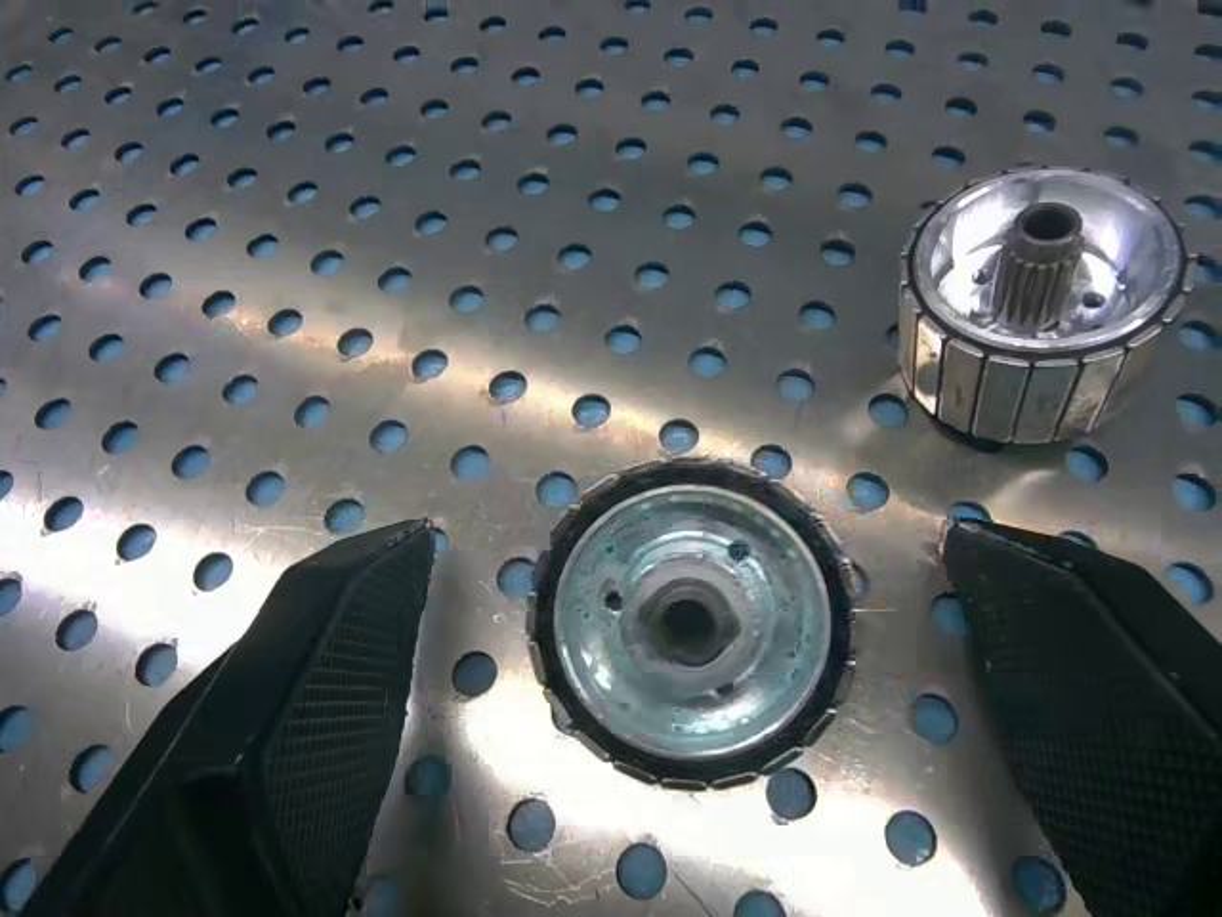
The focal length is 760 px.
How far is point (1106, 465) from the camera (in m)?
0.12
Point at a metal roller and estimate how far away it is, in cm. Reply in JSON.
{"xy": [1045, 277], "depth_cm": 10.1}
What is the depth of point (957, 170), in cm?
14.9
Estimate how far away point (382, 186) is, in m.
0.16
